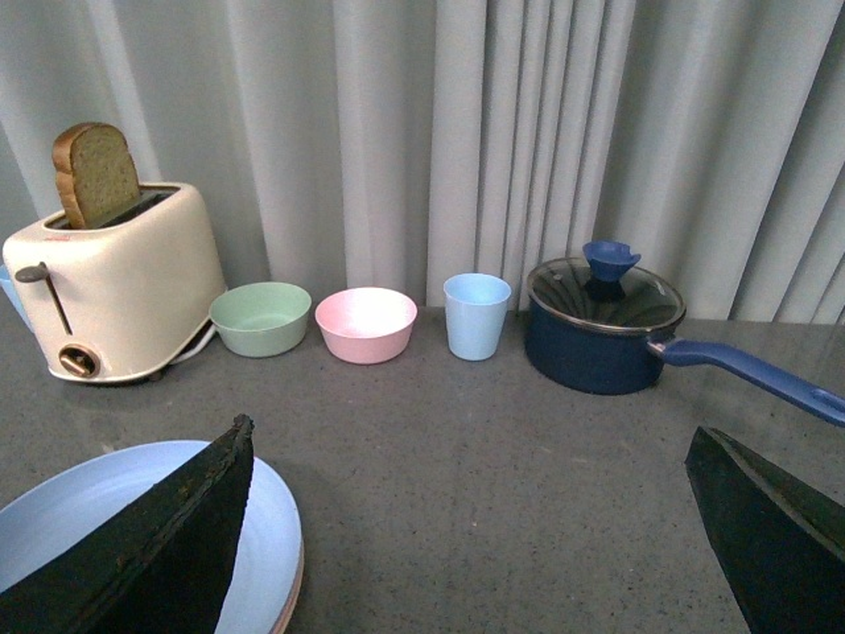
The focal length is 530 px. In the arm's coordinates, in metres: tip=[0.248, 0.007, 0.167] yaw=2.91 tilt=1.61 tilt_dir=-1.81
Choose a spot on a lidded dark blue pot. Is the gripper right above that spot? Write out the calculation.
Lidded dark blue pot: pixel (601, 324)
Going straight down, the gripper lands: below the picture
Gap right in the picture: about 0.162 m
Gap up in the picture: about 0.372 m
Picture right, in the arm's axes = (cos(yaw), sin(yaw)) = (cos(2.91), sin(2.91)) = (-0.973, 0.230)
Picture up, in the arm's axes = (-sin(yaw), cos(yaw)) = (-0.230, -0.973)
Move = gap right * picture right + gap up * picture up = 0.162 * (-0.973, 0.230) + 0.372 * (-0.230, -0.973) = (-0.243, -0.325) m
Goal = tip + move = (0.248, 0.007) + (-0.243, -0.325) = (0.005, -0.318) m
Length of the move = sqrt((-0.243)^2 + (-0.325)^2) = 0.406 m
Lined up (within 0.02 m)? 0.406 >= 0.02, so no
